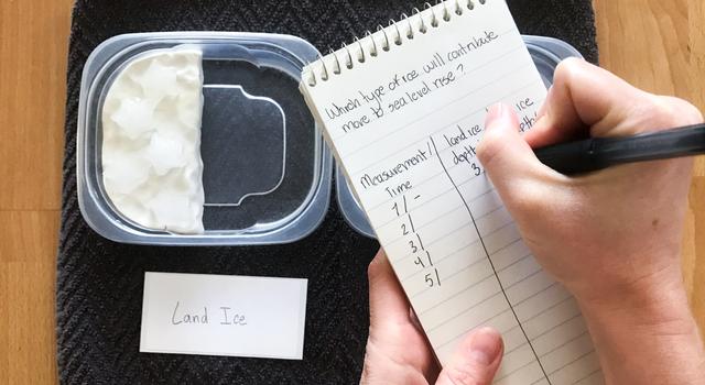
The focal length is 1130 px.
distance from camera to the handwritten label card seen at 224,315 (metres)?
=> Close to 0.63 metres.
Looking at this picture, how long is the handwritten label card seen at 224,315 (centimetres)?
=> Roughly 9 centimetres.
